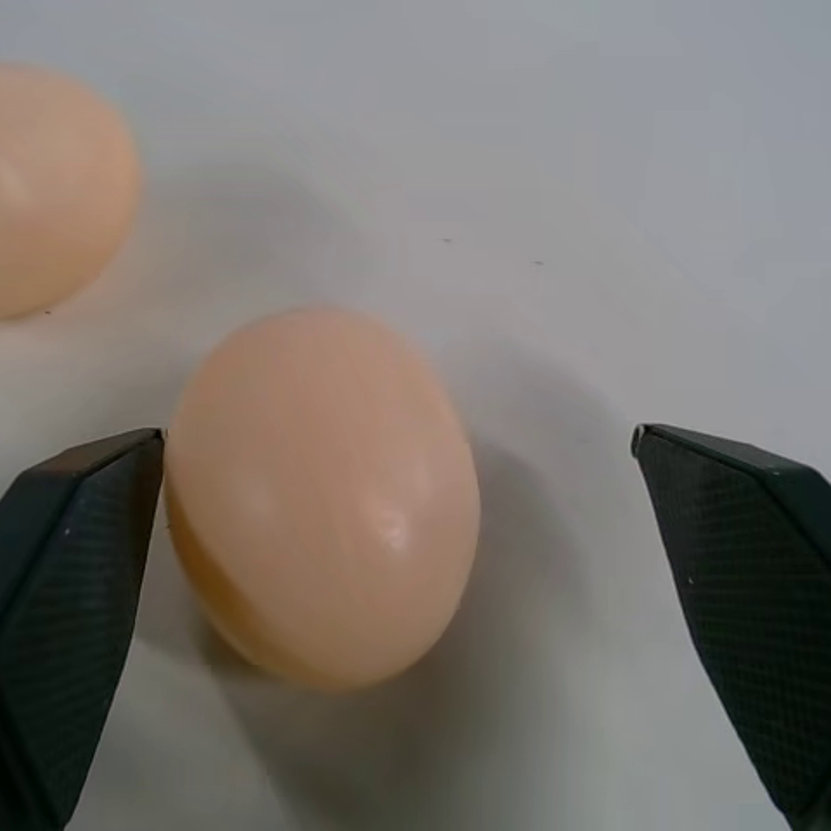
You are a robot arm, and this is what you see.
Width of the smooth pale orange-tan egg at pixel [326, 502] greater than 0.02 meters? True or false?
true
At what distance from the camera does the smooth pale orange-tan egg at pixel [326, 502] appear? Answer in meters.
0.076 meters
